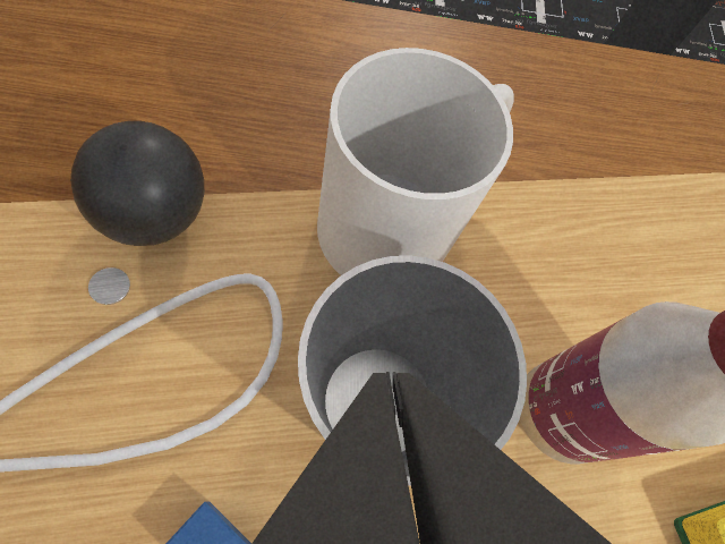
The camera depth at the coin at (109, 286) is 12 in.
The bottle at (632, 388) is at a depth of 8 in.
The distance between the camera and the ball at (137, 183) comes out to 10 in.
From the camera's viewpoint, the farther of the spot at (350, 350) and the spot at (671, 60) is the spot at (671, 60).
